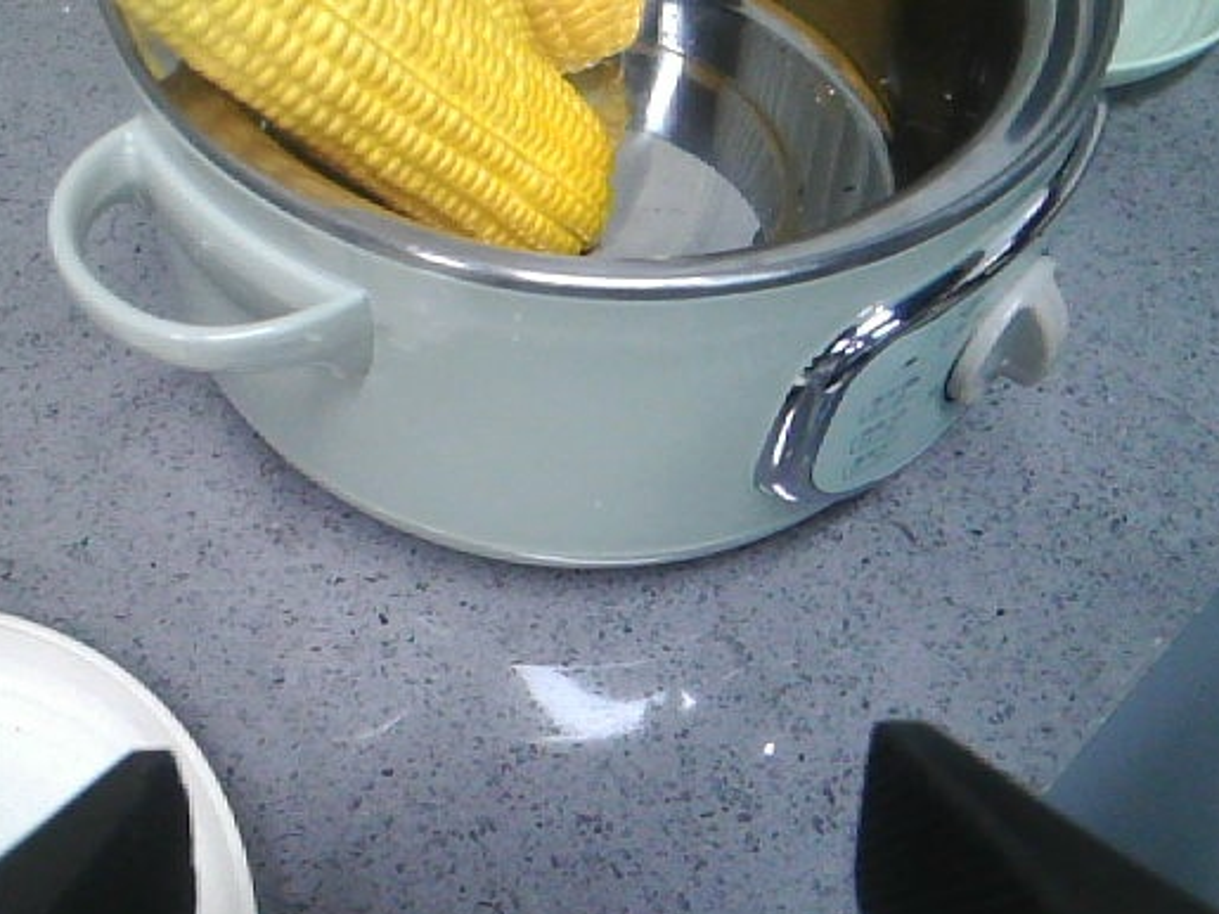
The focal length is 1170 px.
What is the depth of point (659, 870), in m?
0.30
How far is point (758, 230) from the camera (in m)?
0.37
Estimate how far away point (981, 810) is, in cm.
9.7
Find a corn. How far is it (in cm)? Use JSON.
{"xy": [424, 100], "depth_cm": 25.9}
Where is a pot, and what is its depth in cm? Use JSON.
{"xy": [820, 271], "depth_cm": 23.0}
